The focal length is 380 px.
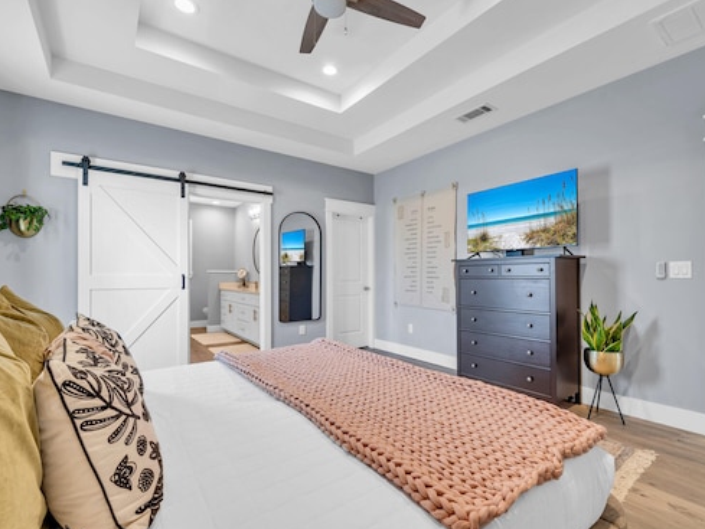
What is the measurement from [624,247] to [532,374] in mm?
1195

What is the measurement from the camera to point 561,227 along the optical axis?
2885 mm

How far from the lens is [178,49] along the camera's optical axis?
3.08 meters

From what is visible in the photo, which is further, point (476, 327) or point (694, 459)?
point (476, 327)

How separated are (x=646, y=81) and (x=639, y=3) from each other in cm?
78

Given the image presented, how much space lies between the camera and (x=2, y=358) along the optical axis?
0.76 meters

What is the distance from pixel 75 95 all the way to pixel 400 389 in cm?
354

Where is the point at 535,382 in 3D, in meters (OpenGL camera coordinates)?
(1.40, -0.90, -2.72)

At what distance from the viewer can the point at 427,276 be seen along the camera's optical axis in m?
4.43

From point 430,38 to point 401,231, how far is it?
8.08 ft

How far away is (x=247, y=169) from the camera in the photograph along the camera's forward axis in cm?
435

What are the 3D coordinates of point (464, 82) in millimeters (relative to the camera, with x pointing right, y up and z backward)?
(941, 1497, -3033)

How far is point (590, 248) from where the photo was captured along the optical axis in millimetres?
2880

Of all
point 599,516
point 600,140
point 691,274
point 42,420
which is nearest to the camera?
point 42,420

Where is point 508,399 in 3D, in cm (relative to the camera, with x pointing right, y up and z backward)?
(59, -51, -137)

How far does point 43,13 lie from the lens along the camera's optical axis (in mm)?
2531

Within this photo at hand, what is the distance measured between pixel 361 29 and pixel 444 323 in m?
2.99

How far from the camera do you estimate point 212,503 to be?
0.87 metres

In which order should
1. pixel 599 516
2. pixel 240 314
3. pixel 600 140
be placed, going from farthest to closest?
pixel 240 314, pixel 600 140, pixel 599 516

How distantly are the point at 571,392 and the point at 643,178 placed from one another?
5.61 ft

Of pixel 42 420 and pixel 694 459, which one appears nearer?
pixel 42 420

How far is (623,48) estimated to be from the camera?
7.59 feet

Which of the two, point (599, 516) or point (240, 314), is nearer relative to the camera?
point (599, 516)
